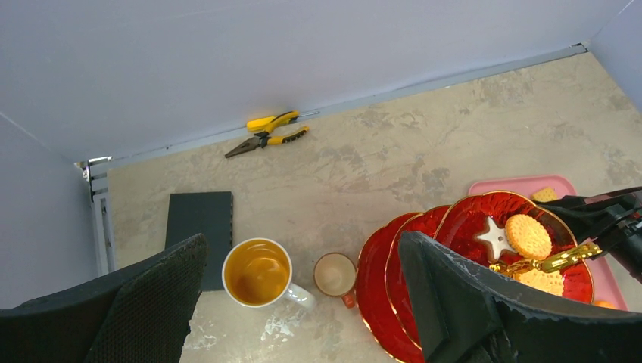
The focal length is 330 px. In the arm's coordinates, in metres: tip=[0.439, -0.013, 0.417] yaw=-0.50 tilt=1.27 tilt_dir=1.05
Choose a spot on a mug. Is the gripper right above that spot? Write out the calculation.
Mug: at (257, 265)
Going straight down, the gripper lands at: (300, 303)
Error right in the image ≈ -0.065 m
Error up in the image ≈ 0.059 m
Image right, in the arm's axes = (cos(yaw), sin(yaw)) = (cos(-0.50), sin(-0.50)) = (0.878, -0.479)
Image up, in the arm's axes = (-sin(yaw), cos(yaw)) = (0.479, 0.878)
Move = error right × image right + error up × image up = -0.065 × (0.878, -0.479) + 0.059 × (0.479, 0.878) = (-0.029, 0.083) m
Goal = tip + move = (0.439, -0.013) + (-0.029, 0.083) = (0.410, 0.070) m
Length of the move = √((-0.029)² + 0.083²) = 0.088 m
Lined up (within 0.02 m)? 0.088 ≥ 0.02, so no
